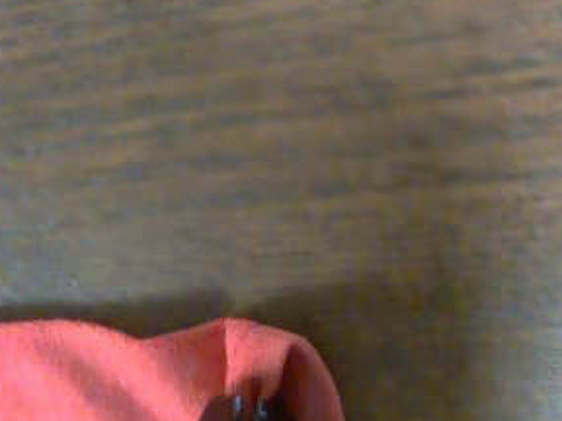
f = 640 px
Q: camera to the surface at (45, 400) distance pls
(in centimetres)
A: 11 cm
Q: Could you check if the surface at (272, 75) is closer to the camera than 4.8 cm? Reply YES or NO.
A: NO
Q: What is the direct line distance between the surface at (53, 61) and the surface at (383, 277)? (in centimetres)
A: 7 cm
